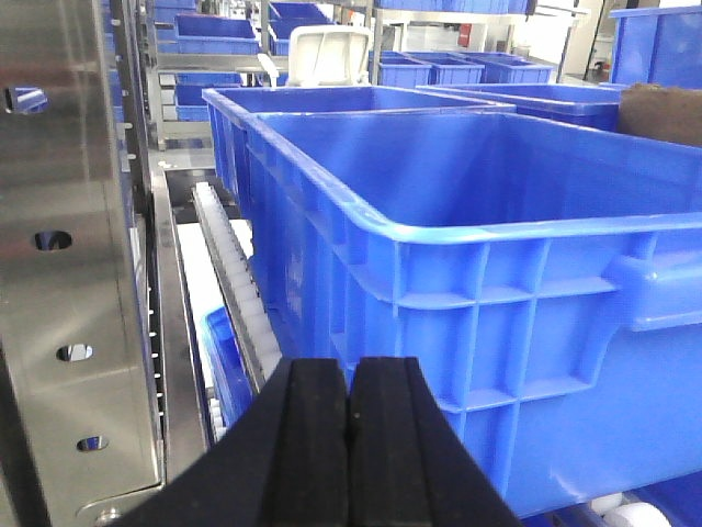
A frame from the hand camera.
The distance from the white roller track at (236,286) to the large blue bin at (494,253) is 41.5 centimeters.
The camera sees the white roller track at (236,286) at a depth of 59.9 centimeters.
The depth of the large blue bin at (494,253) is 22.6 centimeters.
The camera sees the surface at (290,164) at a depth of 36.3 centimeters.
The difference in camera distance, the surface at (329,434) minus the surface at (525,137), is -51.3 centimeters.
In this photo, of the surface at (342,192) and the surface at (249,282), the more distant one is the surface at (249,282).
